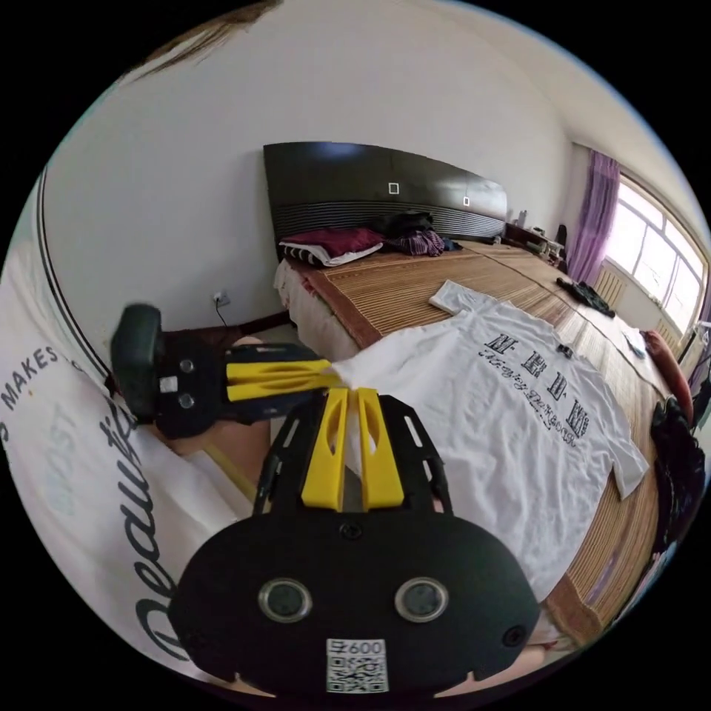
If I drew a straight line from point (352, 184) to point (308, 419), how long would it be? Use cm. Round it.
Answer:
121 centimetres.
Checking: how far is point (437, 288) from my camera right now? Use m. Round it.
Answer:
0.59 metres.
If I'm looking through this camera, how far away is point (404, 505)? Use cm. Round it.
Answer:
6 centimetres.
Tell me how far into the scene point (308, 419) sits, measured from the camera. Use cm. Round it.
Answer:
9 centimetres.
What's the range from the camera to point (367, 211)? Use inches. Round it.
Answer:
38 inches.
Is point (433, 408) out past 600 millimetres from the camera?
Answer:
No.
